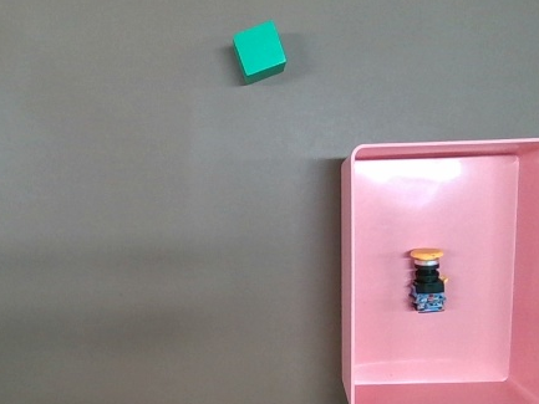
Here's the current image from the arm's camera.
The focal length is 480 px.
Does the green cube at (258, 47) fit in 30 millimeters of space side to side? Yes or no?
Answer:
no
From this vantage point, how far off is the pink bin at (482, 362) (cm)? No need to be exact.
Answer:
Roughly 63 centimeters.
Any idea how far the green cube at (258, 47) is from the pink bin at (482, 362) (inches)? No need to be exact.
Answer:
The distance is about 19 inches.
